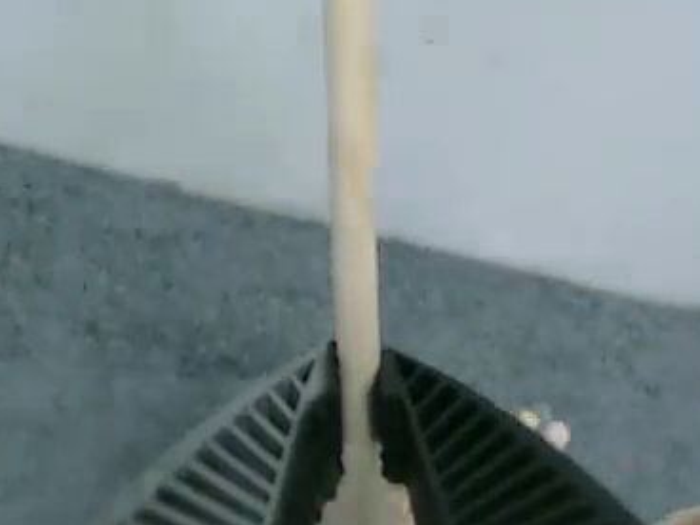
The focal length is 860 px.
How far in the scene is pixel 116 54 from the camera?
14.87 inches

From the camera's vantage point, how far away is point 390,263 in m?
0.507

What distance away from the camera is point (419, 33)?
0.400 meters

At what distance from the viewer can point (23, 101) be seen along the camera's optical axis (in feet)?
1.276

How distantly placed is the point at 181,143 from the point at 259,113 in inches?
1.63

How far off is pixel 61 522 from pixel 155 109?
7.32 inches

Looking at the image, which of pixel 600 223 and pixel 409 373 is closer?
pixel 409 373

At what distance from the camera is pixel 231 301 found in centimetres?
42.0

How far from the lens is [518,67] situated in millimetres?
431

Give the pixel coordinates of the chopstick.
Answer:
(350, 116)

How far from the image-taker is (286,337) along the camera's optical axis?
42.5cm

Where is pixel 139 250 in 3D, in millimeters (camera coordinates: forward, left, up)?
(409, 97, 6)

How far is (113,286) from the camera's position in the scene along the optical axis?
388mm

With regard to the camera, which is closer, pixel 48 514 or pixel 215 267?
pixel 48 514

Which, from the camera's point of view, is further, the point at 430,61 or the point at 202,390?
the point at 430,61

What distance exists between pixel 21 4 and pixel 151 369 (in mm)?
157

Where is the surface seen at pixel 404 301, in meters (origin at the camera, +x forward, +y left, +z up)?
(0.492, -0.031, -0.022)

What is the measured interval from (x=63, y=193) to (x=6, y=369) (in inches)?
3.85
